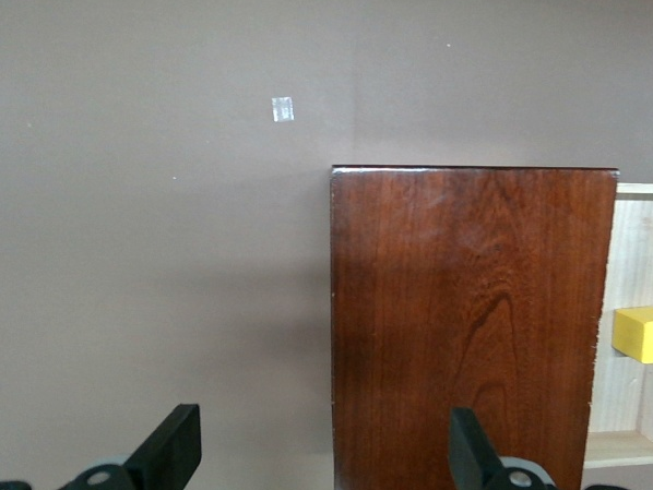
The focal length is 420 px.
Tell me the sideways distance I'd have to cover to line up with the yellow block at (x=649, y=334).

13in to the right

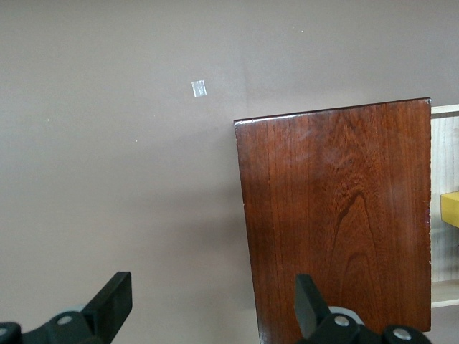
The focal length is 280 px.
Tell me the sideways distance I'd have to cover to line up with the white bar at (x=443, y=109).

12in to the right

